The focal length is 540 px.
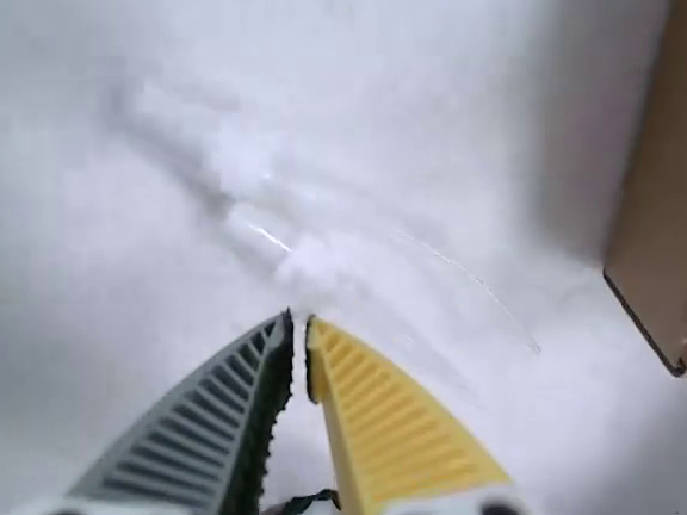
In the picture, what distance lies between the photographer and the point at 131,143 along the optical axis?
171 millimetres

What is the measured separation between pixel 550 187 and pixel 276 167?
0.10 m

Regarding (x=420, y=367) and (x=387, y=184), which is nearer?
(x=387, y=184)

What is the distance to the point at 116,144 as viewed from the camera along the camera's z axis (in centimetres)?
17.1

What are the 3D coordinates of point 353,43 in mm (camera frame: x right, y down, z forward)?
(3, -63, 159)

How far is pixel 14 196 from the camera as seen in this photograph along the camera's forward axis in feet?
0.59

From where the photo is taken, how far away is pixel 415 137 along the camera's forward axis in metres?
0.18

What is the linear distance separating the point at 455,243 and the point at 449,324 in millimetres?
41

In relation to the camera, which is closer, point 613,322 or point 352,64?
point 352,64

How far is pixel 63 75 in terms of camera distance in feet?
0.52

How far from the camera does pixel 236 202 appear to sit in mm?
185

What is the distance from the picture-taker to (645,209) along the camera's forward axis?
182mm

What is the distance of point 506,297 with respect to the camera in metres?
0.22

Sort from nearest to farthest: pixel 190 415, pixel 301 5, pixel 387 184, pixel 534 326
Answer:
pixel 190 415, pixel 301 5, pixel 387 184, pixel 534 326

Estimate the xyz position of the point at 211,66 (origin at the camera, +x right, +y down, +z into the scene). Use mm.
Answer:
(-39, -57, 159)

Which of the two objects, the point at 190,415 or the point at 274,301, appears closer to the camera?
the point at 190,415

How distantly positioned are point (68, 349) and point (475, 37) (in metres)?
0.19

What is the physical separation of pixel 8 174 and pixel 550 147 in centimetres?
17.9

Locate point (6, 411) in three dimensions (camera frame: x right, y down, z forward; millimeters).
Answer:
(-147, 68, 235)

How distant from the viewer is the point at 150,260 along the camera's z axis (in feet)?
0.65

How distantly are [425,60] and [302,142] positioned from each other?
0.151 feet

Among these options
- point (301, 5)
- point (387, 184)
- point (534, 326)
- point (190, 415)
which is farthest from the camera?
point (534, 326)

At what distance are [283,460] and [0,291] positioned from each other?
0.15 m
